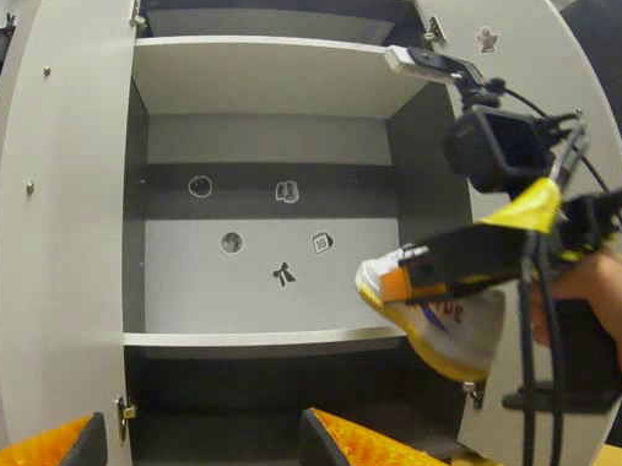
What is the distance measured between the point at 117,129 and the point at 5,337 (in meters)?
0.31

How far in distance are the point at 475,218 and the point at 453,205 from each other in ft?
0.22

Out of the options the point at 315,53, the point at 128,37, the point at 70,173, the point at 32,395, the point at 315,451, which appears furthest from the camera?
the point at 315,53

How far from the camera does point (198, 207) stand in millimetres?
665

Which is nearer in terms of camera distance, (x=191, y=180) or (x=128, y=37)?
(x=128, y=37)

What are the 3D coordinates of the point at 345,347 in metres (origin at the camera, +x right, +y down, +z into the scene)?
(0.068, 0.226, 0.665)

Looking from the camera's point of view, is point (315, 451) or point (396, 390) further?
point (396, 390)

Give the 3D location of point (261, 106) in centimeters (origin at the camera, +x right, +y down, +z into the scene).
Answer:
(-8.2, -27.0, 69.7)

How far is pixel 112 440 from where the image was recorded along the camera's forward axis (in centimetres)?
30.1

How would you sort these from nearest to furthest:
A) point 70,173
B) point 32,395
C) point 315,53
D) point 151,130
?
1. point 32,395
2. point 70,173
3. point 315,53
4. point 151,130

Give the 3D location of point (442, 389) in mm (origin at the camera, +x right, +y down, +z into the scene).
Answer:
(210, 257, 525)

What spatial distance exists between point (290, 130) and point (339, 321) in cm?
41.7

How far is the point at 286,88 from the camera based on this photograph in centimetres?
63.6

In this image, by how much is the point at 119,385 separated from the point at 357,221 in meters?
0.53

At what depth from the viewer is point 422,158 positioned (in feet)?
2.11

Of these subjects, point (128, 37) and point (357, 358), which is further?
point (357, 358)

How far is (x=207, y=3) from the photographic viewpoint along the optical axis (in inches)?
22.14

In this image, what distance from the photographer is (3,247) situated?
16.1 centimetres

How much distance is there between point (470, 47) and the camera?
1.471 feet

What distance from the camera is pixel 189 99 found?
639mm

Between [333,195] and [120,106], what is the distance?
433mm

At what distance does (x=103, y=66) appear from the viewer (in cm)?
32.8

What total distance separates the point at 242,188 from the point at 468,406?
542 millimetres
